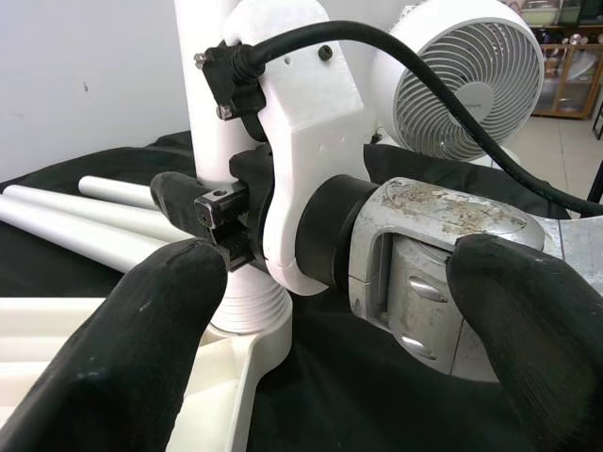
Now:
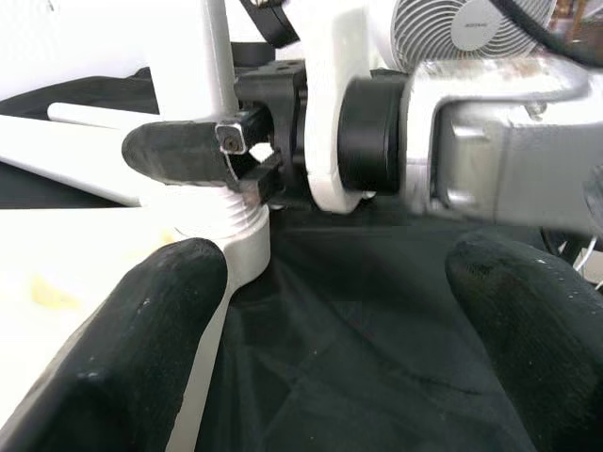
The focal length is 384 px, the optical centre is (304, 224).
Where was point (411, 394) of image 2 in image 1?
out of view
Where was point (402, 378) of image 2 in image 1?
out of view
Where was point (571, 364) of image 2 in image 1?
on the gripper
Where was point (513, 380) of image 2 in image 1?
on the gripper
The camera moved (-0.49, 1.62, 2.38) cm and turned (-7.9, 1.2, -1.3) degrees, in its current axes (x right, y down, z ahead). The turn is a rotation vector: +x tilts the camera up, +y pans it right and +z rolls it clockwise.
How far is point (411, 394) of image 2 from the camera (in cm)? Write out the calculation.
Match in image 1: out of view, so can't triangulate
Estimated depth: about 16.6 cm
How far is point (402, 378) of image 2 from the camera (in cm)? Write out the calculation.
Match in image 1: out of view, so can't triangulate
Estimated depth: about 17.2 cm
